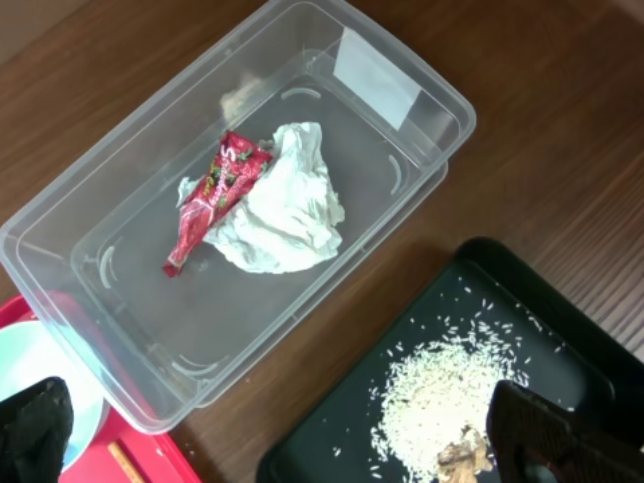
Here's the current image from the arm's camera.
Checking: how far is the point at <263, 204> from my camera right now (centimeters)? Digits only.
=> 36.7
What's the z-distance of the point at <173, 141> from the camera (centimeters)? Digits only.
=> 37.1
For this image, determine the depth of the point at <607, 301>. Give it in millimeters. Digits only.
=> 403
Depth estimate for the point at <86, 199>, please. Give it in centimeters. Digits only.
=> 32.9
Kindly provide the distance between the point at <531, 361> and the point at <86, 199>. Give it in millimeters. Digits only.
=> 392
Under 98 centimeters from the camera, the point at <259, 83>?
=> yes
